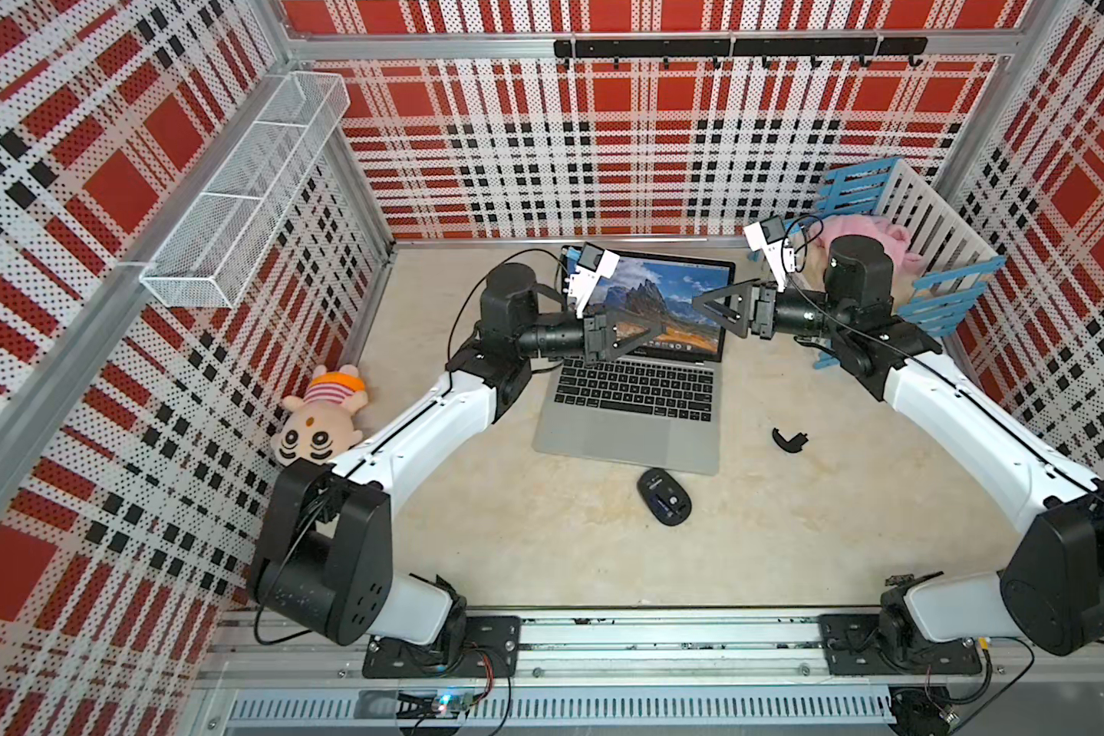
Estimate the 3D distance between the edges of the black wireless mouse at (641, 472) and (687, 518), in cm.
9.7
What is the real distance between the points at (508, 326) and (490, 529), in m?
0.403
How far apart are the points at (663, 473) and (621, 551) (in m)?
0.130
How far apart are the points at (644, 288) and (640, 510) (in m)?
0.363
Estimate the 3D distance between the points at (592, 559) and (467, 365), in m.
0.391
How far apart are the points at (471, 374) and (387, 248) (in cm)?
77.1
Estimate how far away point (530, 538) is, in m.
0.844
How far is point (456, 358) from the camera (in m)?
0.652
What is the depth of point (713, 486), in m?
0.894
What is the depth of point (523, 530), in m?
0.854
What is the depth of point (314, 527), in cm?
48.1
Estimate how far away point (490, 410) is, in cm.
59.9
